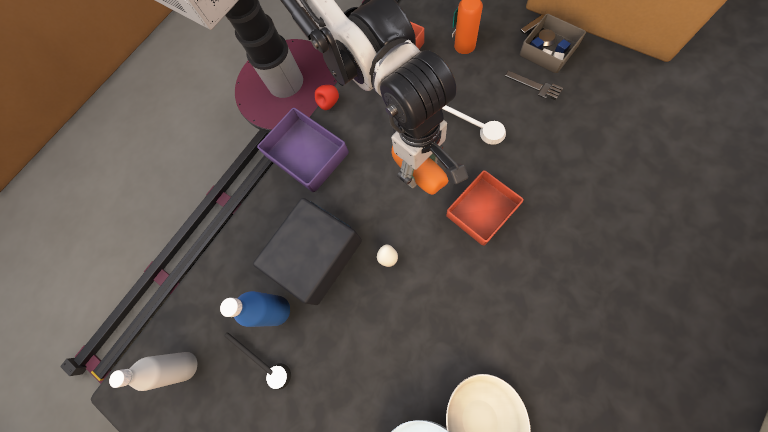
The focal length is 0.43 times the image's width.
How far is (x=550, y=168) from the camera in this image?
0.80 metres

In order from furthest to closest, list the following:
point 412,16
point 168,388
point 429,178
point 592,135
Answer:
1. point 412,16
2. point 592,135
3. point 168,388
4. point 429,178

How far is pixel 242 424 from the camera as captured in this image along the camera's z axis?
2.345ft

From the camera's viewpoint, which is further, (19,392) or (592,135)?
(19,392)

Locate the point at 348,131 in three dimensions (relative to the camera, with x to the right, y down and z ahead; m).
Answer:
(-0.092, -0.219, 0.891)

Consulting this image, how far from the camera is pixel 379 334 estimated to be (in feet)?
2.41

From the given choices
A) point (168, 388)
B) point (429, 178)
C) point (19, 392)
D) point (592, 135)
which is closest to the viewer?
point (429, 178)

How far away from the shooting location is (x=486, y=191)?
2.613ft

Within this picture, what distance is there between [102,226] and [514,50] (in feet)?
6.48

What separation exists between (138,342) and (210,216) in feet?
3.10

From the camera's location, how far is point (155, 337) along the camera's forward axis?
790 mm

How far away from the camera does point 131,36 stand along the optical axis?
6.468 ft

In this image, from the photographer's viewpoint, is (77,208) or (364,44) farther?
(77,208)

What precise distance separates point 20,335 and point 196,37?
174.7 cm

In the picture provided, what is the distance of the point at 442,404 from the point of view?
26.89 inches

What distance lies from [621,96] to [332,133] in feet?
2.32

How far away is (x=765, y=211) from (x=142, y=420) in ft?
4.57

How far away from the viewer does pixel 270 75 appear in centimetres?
135.1

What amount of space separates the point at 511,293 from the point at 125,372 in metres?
0.74

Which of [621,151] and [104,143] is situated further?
[104,143]

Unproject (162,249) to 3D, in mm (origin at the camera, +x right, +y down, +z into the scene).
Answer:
(-1051, 159, 1629)

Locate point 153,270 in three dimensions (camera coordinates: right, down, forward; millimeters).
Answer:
(-1046, 247, 1559)

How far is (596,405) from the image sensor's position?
2.141 ft
